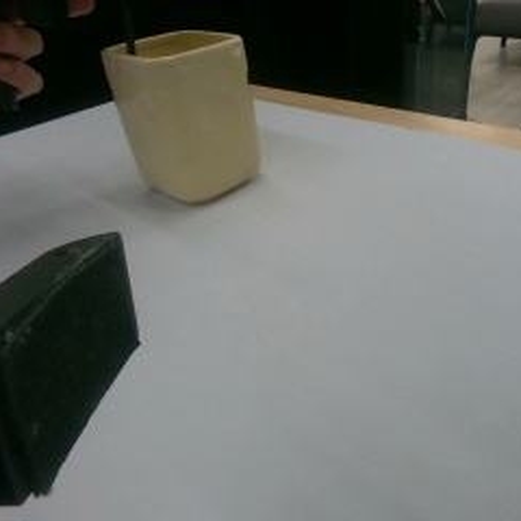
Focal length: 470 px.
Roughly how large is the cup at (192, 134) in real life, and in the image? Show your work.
True size ≈ 13.7 cm
Endpoints: (168, 33), (207, 197)
Size in the image = √((207 − 168)² + (197 − 33)²) = 169 px
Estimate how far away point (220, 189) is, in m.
0.372
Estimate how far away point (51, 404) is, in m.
0.065
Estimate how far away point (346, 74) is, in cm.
147.1
